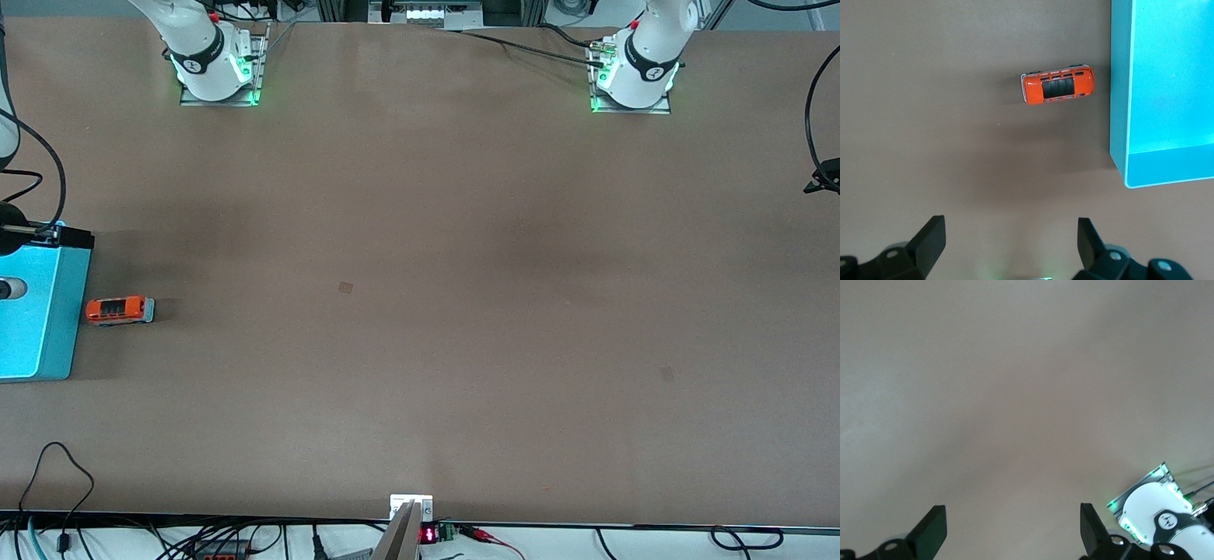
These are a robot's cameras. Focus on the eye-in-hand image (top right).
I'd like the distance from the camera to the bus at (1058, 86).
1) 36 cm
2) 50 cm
1
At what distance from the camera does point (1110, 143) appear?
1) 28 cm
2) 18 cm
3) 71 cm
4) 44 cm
4
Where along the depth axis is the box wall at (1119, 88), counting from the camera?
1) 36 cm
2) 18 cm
1
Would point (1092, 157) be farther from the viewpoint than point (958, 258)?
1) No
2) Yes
1
